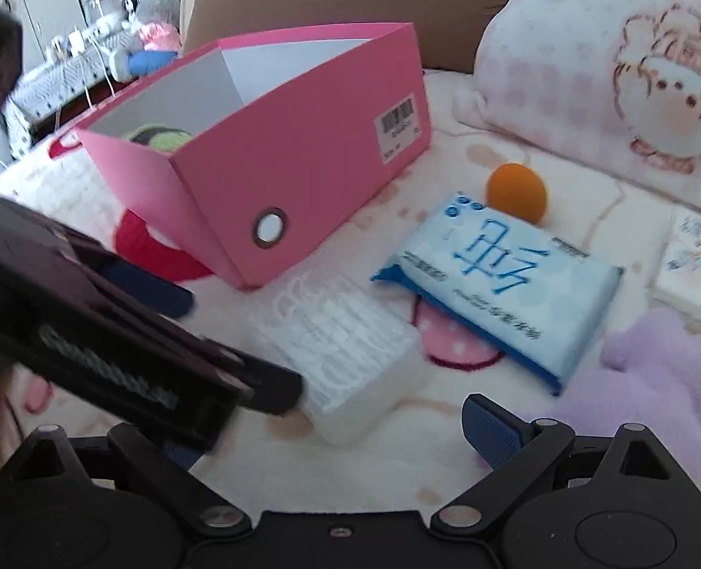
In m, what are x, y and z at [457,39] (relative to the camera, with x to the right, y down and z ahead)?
(0.120, -0.276, 0.381)

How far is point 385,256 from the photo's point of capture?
0.25m

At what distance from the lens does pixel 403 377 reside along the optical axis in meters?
0.18

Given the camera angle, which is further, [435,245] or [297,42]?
[297,42]

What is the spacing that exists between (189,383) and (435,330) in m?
0.15

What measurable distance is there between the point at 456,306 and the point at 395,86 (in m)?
0.17

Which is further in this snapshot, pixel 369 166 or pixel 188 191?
pixel 369 166

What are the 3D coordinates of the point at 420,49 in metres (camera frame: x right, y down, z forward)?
(0.085, -0.281, 0.419)

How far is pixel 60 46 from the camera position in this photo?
42.54 inches

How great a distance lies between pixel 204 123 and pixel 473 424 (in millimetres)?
466

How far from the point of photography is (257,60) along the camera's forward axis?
39.3 cm

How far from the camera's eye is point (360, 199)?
287 mm

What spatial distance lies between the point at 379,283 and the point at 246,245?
8.0 cm

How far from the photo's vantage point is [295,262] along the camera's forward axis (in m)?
0.26

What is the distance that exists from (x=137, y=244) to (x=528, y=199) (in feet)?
1.03

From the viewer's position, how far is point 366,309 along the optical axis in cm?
19.6

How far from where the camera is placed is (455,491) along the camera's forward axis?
143 mm

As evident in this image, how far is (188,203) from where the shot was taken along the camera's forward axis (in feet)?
0.65

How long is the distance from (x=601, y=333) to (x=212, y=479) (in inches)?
8.09

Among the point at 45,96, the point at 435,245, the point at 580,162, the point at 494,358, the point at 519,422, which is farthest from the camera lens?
the point at 45,96

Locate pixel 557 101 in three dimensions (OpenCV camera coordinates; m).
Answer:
(0.161, -0.145, 0.263)

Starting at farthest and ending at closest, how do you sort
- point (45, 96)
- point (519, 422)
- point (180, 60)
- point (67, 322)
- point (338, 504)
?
point (45, 96) → point (180, 60) → point (338, 504) → point (519, 422) → point (67, 322)

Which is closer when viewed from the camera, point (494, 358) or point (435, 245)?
point (494, 358)
